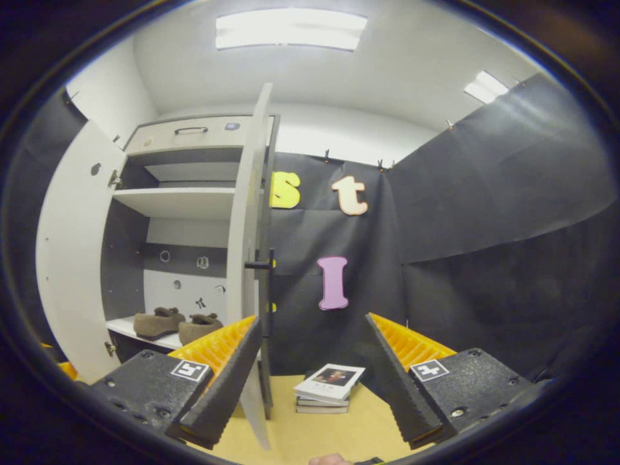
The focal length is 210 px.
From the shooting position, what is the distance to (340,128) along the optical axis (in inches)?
61.41

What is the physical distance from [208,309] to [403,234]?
3.322 feet

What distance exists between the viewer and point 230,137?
0.506 m

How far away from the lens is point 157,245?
0.641m

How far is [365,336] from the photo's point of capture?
0.128m

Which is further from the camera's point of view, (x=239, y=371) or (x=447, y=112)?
(x=447, y=112)

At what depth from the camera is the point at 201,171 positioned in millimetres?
632

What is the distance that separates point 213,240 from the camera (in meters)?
0.702

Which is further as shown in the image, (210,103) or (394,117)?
(394,117)

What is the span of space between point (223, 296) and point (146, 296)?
0.344 m

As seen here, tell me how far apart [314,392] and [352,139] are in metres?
1.787

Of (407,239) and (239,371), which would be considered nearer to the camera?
(239,371)

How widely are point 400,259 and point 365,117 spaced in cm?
164.4

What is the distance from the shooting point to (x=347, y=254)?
1.030 meters

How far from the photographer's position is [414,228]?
981 millimetres

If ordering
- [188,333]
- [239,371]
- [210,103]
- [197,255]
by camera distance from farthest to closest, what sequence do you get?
[210,103]
[197,255]
[188,333]
[239,371]

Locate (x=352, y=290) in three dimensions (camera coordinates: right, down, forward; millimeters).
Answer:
(217, 338, 1000)

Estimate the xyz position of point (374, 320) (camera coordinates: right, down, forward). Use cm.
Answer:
(4.6, 7.1, 12.9)

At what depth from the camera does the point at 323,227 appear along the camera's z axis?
41.30 inches

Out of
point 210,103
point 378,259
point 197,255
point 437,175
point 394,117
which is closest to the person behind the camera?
point 197,255

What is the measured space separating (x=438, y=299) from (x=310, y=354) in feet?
2.322

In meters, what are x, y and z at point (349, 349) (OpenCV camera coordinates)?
(0.214, 0.705, 0.925)

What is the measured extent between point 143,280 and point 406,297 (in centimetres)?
124.7
